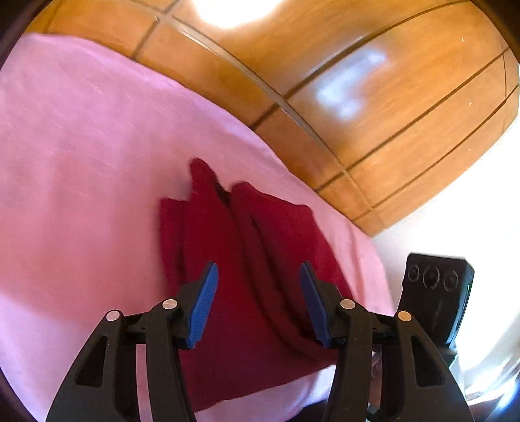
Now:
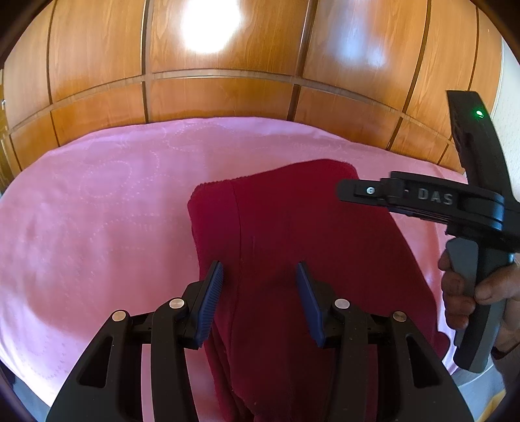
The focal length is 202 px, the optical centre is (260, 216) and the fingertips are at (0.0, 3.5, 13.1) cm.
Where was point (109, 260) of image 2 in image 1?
[50, 199]
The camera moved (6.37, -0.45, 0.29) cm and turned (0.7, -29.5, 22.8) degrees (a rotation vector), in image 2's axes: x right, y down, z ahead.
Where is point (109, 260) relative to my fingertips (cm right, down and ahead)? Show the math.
Same point in image 1: (50, 199)
Lens distortion: too large to triangulate
Estimated depth ≈ 17.1 cm
Right of the camera ≈ -16.4 cm
Down from the camera ≈ 4.8 cm
From the fingertips = (right, down, depth) − fingertips = (-16.4, 4.8, 17.1) − (0.0, 3.5, 13.1) = (-16.4, 1.3, 4.0) cm
Between the fingers? no
